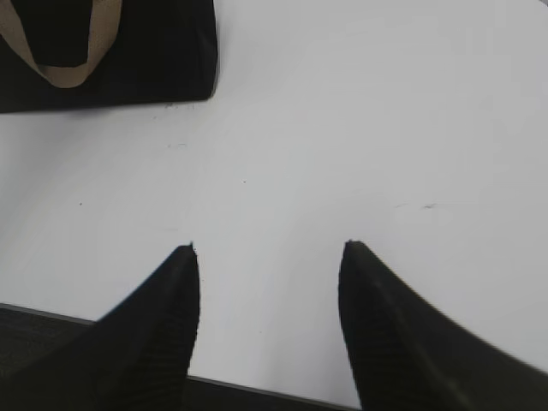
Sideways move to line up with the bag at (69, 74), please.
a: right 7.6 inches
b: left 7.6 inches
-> b
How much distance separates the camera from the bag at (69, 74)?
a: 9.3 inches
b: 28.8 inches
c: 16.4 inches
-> c
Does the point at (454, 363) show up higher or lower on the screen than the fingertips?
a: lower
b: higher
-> a
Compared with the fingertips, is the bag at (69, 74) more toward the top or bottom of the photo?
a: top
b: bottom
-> a
